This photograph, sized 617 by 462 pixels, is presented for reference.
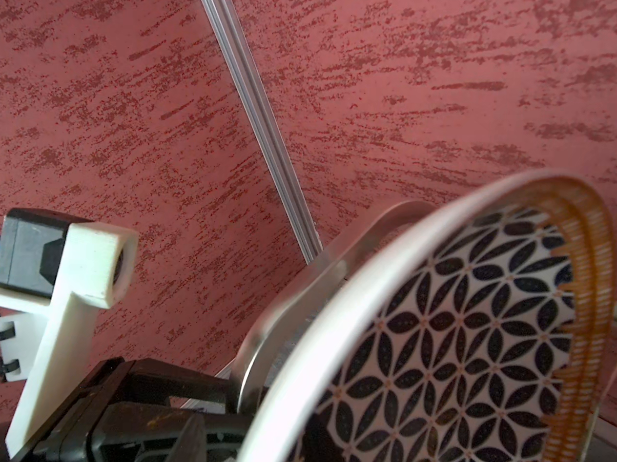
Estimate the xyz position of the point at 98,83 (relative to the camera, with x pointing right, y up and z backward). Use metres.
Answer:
(-0.305, 0.202, -0.441)

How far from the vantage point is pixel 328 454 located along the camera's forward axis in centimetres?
7.6

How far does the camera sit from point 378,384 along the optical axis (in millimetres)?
130

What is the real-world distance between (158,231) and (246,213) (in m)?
0.179

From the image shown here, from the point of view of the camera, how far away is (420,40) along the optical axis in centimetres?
34.2

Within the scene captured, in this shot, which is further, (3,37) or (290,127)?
(290,127)

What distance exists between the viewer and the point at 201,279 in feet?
2.051

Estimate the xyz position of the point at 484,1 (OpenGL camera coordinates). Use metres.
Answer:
(0.130, 0.165, -0.290)

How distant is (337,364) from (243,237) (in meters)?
0.613

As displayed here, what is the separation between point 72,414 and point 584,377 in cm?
22.9

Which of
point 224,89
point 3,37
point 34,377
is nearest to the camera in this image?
point 34,377

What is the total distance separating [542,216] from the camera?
12.6 cm

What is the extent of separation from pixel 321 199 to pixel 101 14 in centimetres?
44.4

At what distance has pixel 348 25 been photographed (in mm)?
388

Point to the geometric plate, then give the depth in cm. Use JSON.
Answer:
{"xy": [446, 368], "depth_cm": 15.8}

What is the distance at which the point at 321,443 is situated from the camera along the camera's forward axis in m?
0.080

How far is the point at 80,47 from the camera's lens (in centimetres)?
41.8

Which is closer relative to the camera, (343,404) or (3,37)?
(343,404)
